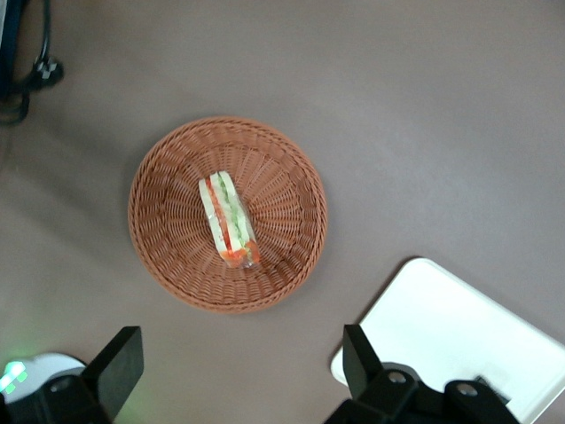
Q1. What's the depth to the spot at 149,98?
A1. About 52.8 centimeters.

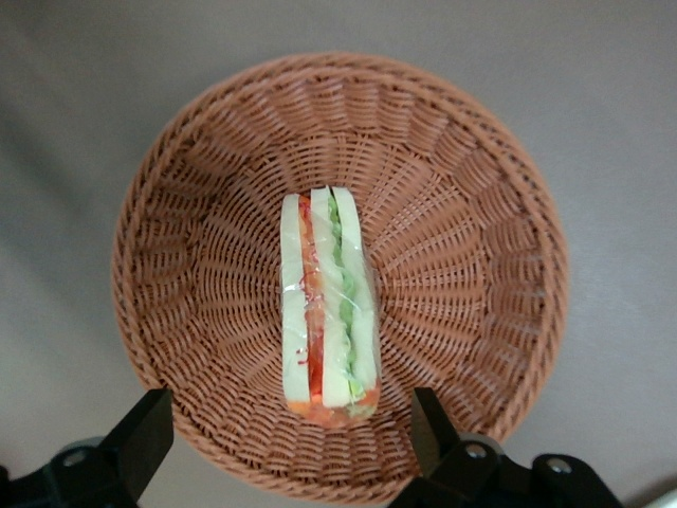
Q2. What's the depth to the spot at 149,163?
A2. About 25.9 centimeters.

